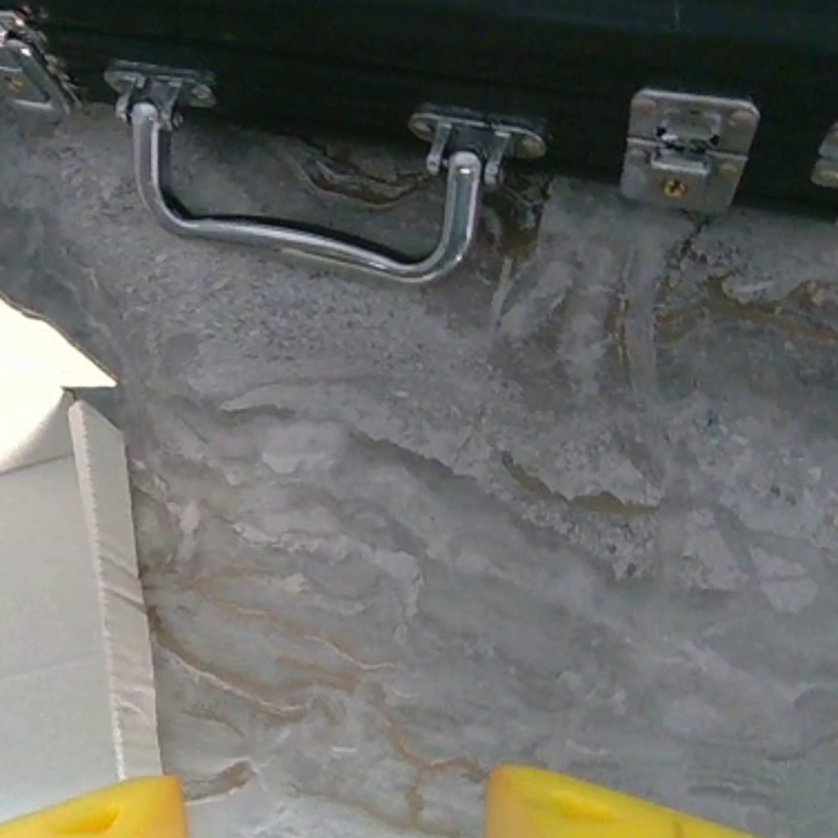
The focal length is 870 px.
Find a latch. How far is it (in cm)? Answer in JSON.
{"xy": [687, 141], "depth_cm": 19.4}
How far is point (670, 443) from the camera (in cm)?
21.7
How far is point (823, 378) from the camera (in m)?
0.212
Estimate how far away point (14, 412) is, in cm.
23.8
